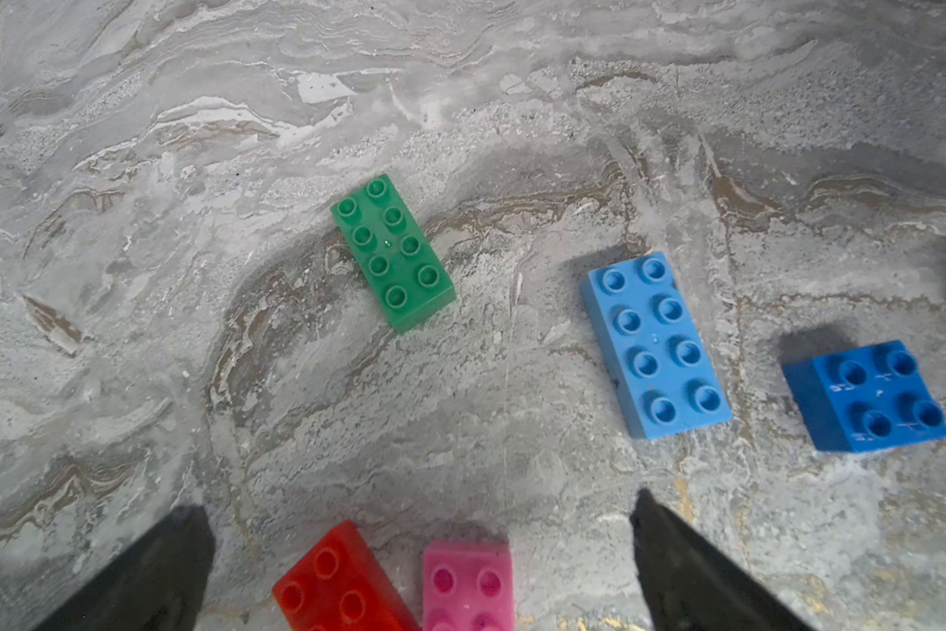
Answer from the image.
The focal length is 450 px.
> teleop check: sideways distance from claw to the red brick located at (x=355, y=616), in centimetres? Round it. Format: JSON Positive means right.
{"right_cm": -2}
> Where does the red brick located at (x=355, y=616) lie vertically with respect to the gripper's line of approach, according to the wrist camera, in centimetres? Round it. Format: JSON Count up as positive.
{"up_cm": -8}
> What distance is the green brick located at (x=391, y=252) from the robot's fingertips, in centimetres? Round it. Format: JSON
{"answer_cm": 13}
